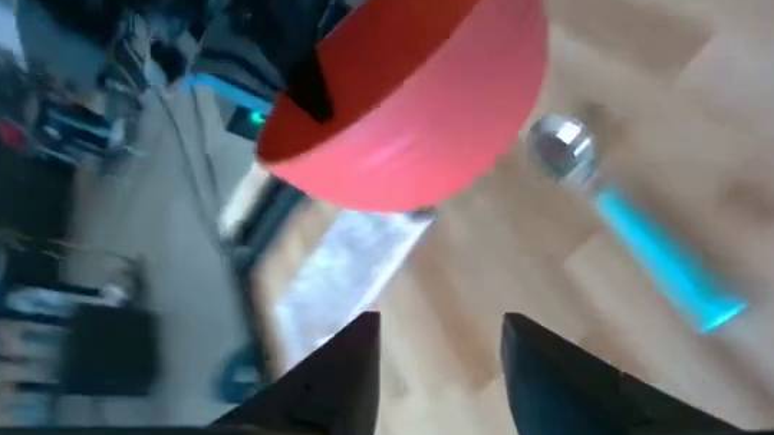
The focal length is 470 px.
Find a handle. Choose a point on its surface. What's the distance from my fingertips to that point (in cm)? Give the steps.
Where the fingertips would meet: pixel (450, 336), depth ≈ 11.0 cm
Handle: pixel (708, 303), depth ≈ 25.8 cm
Ahead = object depth − fingertip depth = 25.8 − 11.0 = 14.8 cm
Right of the fingertips ≈ 15.9 cm
Down from the fingertips ≈ 0.8 cm
Total distance = √(ahead² + right² + down²) = √(14.8² + 15.9² + 0.8²) = 21.7 cm
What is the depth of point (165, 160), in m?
4.34
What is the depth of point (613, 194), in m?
0.32
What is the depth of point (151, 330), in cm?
343.5
